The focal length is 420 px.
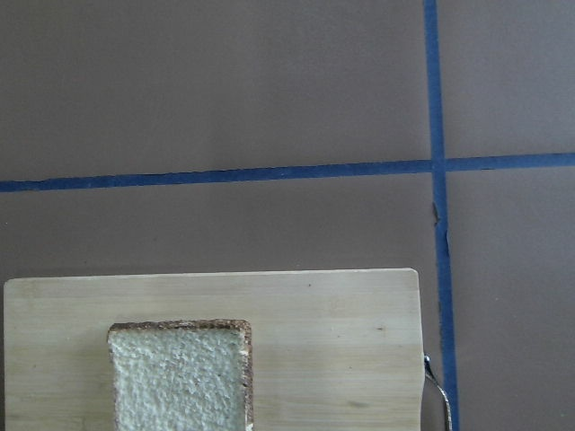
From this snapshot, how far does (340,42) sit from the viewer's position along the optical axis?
1.116ft

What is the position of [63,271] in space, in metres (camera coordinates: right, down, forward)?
(-0.192, 0.049, 0.353)

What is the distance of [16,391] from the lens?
1.097 ft

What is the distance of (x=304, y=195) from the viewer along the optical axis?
33.7 cm

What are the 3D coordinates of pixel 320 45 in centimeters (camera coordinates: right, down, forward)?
(2.6, -13.9, 34.2)

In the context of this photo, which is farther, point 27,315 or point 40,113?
point 40,113

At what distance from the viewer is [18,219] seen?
0.359 meters

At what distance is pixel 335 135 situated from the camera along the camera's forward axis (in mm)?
337

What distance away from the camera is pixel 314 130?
33.9 cm

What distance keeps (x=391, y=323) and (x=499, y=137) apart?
167 millimetres

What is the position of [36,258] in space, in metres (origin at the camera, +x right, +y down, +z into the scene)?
(-0.216, 0.038, 0.355)

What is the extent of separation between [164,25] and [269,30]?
0.090 m

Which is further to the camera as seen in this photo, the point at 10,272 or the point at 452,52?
the point at 10,272

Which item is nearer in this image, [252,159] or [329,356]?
[329,356]

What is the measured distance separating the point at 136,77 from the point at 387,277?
0.874 feet

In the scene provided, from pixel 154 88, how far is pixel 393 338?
282 mm

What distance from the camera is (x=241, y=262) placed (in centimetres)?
33.9

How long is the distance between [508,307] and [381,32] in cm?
23.9

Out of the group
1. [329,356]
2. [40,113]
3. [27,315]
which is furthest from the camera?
[40,113]

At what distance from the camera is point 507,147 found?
324 mm

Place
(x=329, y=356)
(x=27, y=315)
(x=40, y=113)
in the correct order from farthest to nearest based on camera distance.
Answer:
(x=40, y=113), (x=27, y=315), (x=329, y=356)

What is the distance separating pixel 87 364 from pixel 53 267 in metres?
0.088

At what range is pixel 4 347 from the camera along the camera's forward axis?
337mm
